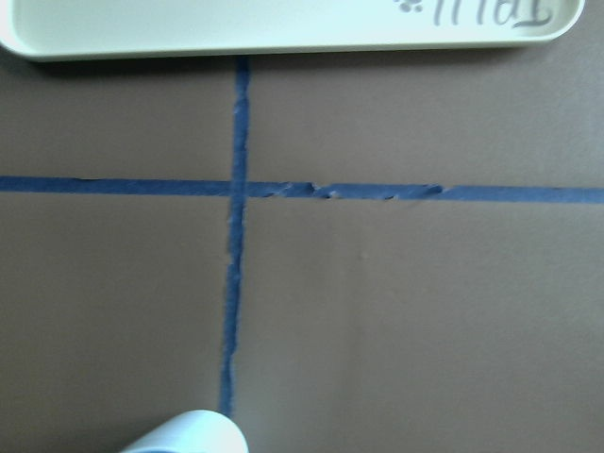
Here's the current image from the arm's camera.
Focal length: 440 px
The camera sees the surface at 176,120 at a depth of 28.0 centimetres.
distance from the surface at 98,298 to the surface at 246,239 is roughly 9.8 centimetres
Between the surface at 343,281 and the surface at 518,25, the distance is 20.4 centimetres.
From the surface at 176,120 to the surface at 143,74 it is 3.8 centimetres.
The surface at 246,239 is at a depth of 27.4 centimetres.
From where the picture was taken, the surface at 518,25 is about 28.6 centimetres away.
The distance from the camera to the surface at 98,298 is 27.0 centimetres.
